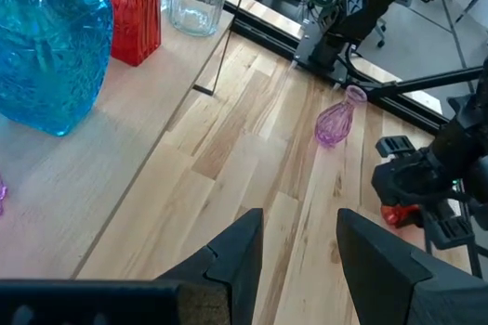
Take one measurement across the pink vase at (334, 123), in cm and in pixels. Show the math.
Physical size ≈ 11.4 cm
Endpoints: (318, 140), (365, 93)
Size in pixels = √((365 - 318)² + (140 - 93)²) = 66 px
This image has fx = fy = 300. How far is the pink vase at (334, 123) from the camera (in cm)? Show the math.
Distance = focal length × physical size / size in pixels = 300 × 11.4 / 66 = 51.8 cm
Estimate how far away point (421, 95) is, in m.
0.80
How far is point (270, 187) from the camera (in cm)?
45.2
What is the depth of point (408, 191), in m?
0.38
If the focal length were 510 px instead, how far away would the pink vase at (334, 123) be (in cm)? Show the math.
Distance = focal length × physical size / size in pixels = 510 × 11.4 / 66 = 88.1 cm
